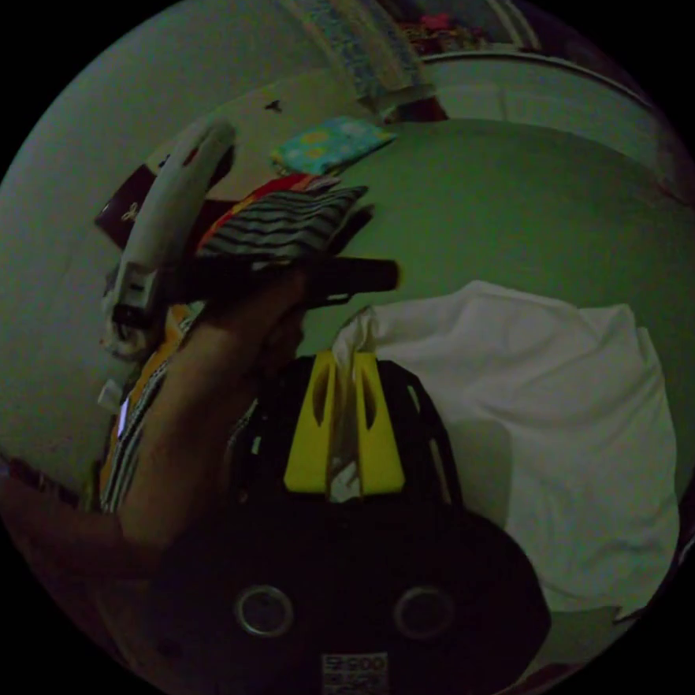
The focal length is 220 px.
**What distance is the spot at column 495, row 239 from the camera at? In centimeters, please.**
Somewhere near 31 centimeters.

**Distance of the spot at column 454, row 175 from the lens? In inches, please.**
Its depth is about 18 inches.

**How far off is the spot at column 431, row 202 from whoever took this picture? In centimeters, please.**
It's roughly 43 centimeters from the lens.

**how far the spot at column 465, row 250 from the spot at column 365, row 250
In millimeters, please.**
~199 millimeters

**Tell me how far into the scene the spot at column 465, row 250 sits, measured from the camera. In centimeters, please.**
33 centimeters.

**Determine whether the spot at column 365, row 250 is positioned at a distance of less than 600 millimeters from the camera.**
Yes.

